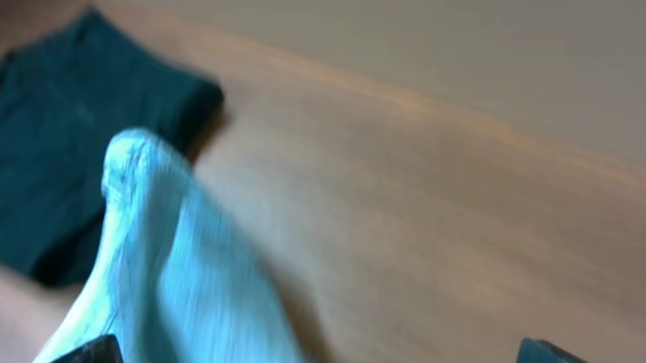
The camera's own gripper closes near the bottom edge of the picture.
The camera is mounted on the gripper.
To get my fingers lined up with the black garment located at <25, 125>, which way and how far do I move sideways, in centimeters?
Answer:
29.6 cm left.
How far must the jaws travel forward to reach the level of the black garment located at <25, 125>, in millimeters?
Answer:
315 mm.
